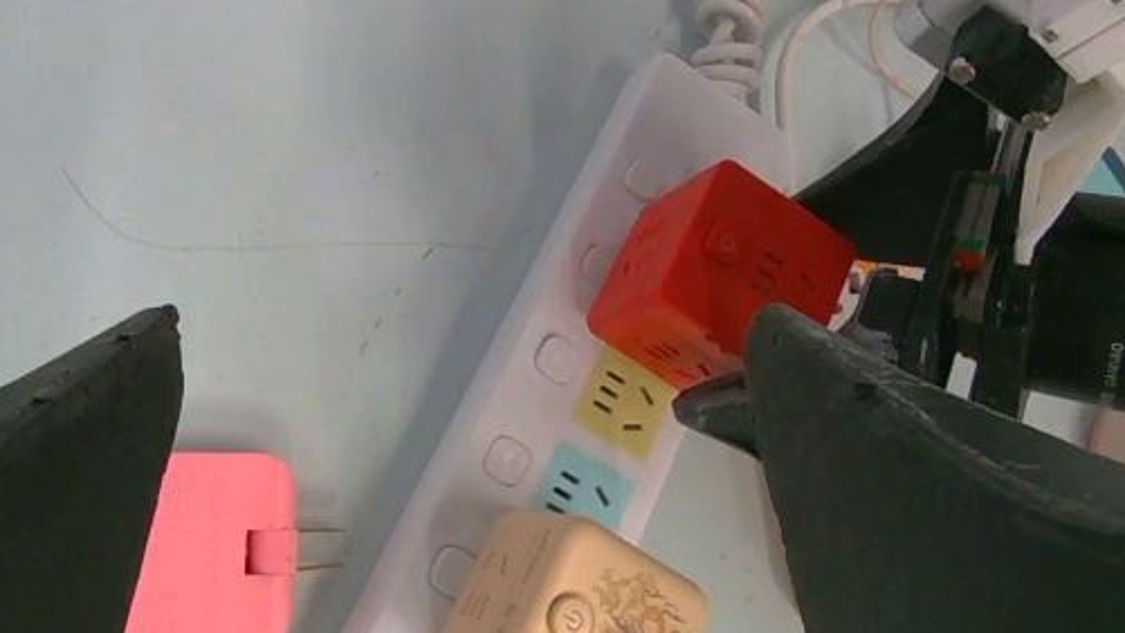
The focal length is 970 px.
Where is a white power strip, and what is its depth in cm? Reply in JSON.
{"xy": [560, 436], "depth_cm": 35.2}
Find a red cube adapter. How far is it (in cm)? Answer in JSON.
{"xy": [726, 252], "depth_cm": 32.1}
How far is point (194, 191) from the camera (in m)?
0.36
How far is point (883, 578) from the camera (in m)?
0.10
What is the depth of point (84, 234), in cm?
34.5
